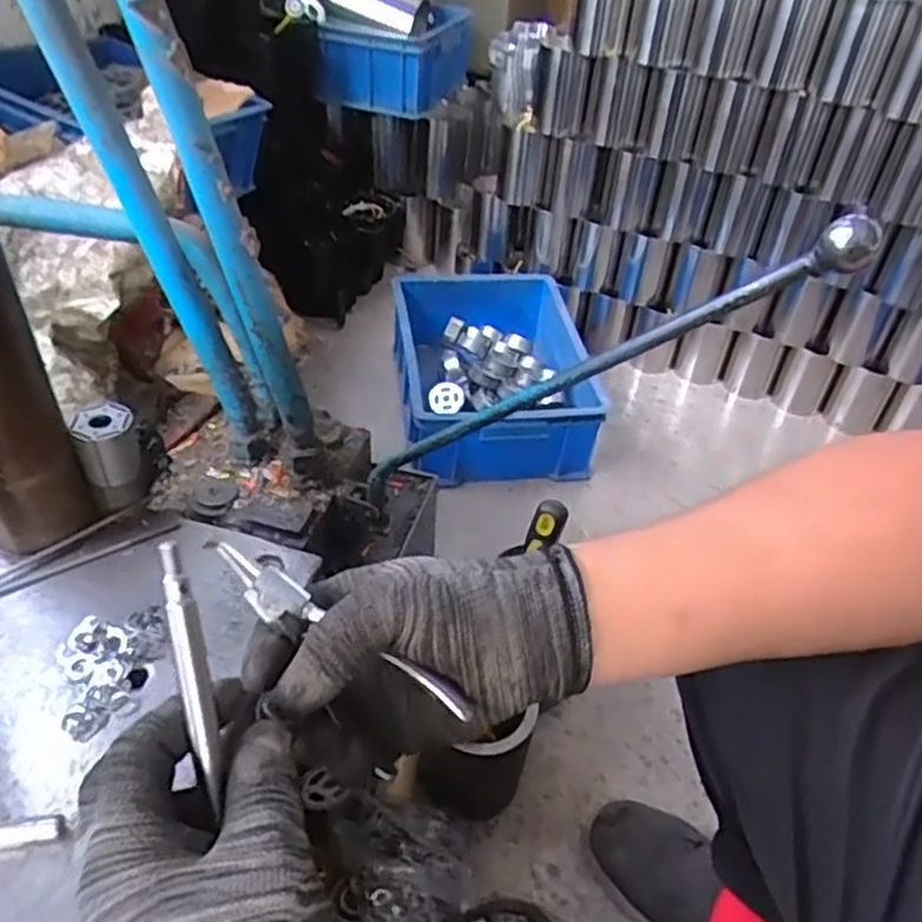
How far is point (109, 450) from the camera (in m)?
0.504
